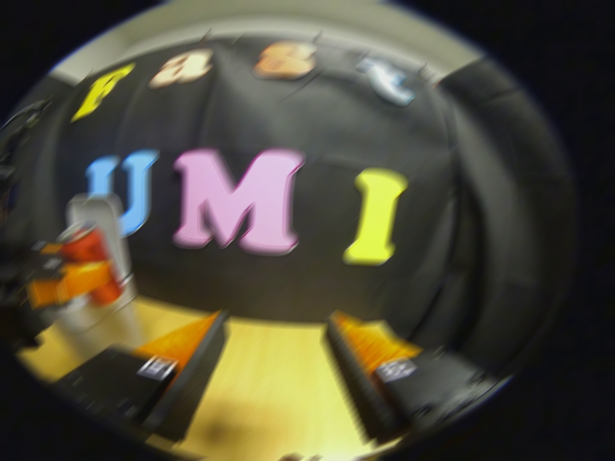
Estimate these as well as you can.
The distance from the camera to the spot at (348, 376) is 7.7 centimetres.
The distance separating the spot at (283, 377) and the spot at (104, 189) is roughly 81.7 centimetres.
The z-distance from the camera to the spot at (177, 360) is 6.4 centimetres.
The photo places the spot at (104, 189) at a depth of 38.7 centimetres.
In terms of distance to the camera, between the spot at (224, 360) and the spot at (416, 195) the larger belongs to the spot at (416, 195).
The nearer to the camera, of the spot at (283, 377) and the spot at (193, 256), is the spot at (283, 377).
